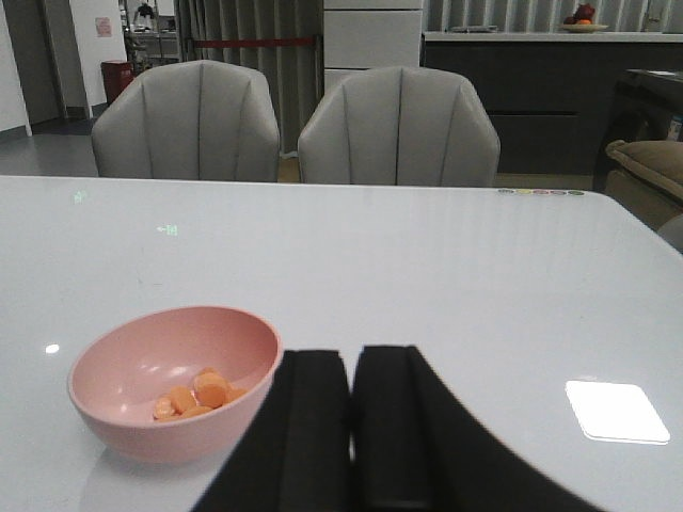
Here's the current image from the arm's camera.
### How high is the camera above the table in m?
0.263 m

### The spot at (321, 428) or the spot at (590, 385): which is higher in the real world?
the spot at (321, 428)

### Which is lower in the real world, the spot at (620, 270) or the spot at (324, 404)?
the spot at (620, 270)

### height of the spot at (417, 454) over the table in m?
0.199 m

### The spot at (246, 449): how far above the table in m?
0.201 m

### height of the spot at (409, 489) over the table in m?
0.199 m

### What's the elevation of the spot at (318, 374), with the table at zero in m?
0.199 m

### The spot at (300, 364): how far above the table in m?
0.198 m

